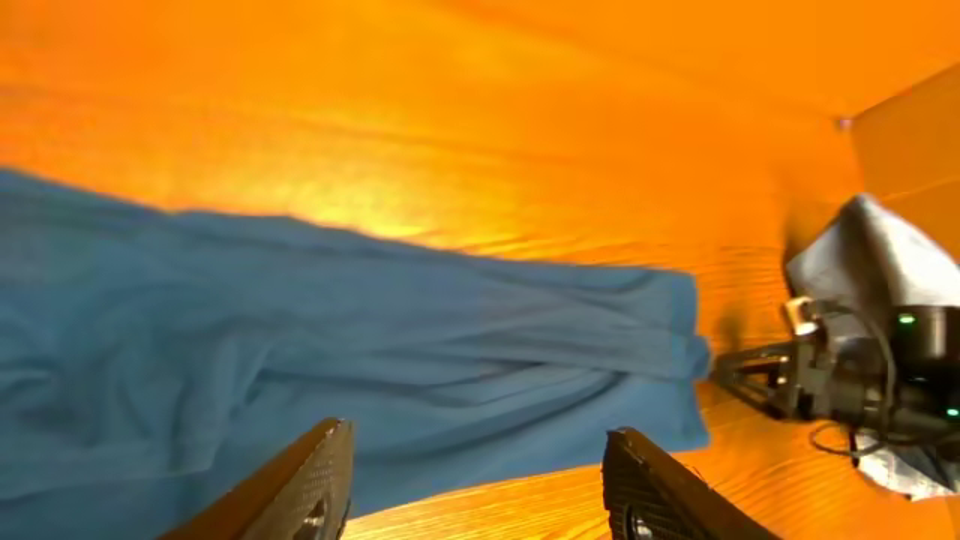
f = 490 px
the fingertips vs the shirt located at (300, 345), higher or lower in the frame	Lower.
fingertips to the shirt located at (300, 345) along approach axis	22.3 centimetres.
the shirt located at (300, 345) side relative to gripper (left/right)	Left.
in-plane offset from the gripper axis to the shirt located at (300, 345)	Left: 13.1 centimetres; down: 13.2 centimetres.
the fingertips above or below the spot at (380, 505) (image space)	Above.
